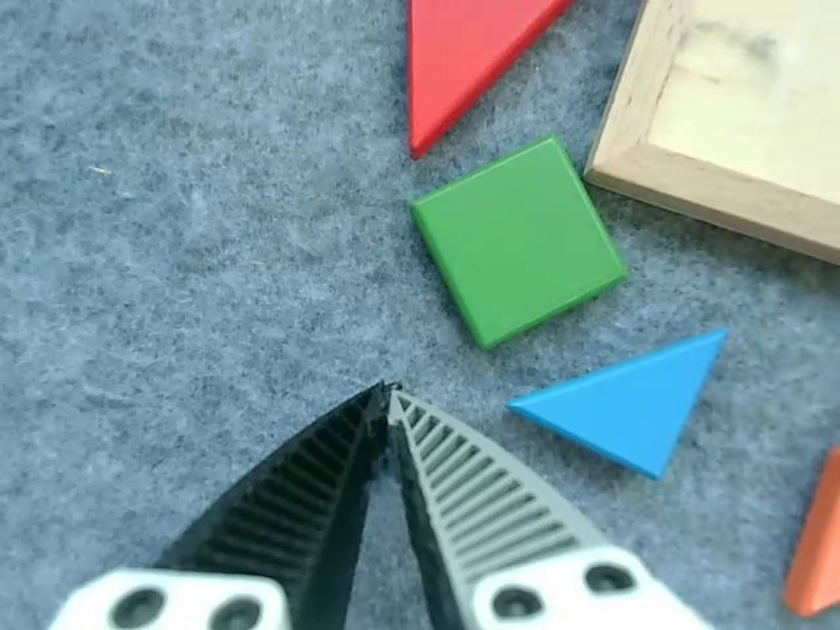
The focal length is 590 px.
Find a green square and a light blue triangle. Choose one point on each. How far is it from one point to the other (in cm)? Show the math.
Green square: pixel (519, 242), depth ≈ 12.5 cm
Light blue triangle: pixel (630, 400), depth ≈ 12.3 cm
Offset across the image ≈ 4.0 cm
Depth offset = 12.5 - 12.3 = 0.2 cm
Straight-line distance = √(offset across the image² + depth offset²) = √(4.0² + 0.2²) = 4.0 cm
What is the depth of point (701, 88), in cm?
12.7
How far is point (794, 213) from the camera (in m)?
0.124
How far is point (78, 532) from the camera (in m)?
0.136
